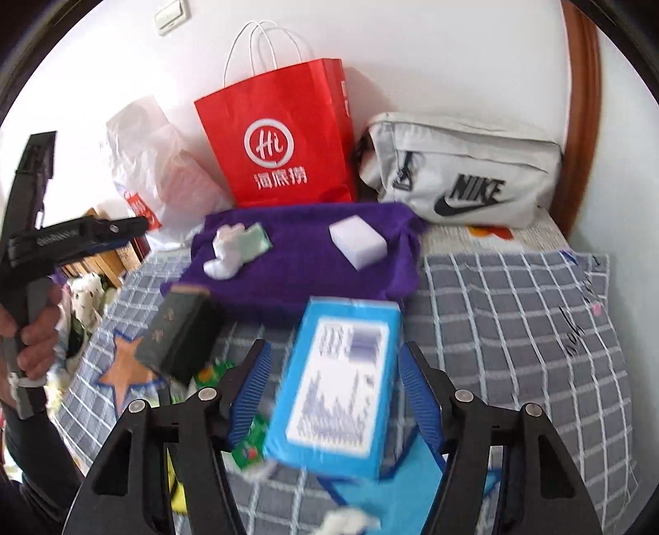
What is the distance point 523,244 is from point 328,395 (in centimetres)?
37.6

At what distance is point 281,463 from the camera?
0.196 m

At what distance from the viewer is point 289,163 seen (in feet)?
1.233

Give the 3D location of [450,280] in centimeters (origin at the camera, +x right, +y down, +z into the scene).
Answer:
(15.1, 0.1, 30.8)

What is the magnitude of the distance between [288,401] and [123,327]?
1.300 feet

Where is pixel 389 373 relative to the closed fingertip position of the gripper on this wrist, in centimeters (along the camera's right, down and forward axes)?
(4.3, 3.9, 6.4)

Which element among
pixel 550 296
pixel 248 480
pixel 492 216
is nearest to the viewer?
pixel 248 480

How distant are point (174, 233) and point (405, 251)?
42.8 cm

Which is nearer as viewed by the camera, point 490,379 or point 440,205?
point 490,379

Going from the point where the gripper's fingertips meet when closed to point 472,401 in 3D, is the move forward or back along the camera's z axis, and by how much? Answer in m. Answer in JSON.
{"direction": "back", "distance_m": 0.064}

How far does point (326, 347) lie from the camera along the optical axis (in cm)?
21.6

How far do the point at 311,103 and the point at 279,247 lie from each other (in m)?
0.233

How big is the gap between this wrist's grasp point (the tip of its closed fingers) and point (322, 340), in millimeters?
94

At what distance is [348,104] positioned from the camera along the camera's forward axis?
0.380 metres

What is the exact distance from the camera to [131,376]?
0.920 ft

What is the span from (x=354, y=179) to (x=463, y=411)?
0.414 metres

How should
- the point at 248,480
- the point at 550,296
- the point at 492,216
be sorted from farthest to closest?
1. the point at 492,216
2. the point at 550,296
3. the point at 248,480

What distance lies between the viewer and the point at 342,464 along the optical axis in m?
0.149

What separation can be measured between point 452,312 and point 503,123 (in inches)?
13.04

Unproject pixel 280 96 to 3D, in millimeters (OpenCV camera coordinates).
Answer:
(-78, -265, 291)

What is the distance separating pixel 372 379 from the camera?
0.190m

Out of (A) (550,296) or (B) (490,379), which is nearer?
(B) (490,379)

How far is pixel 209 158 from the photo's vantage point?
0.479 m

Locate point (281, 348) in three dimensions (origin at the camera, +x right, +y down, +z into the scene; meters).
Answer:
(-0.062, 0.080, 0.287)

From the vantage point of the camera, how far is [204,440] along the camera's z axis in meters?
0.053

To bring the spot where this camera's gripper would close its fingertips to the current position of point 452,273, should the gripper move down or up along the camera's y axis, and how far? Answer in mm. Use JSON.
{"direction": "up", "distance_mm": 46}

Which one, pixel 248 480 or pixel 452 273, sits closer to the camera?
pixel 248 480
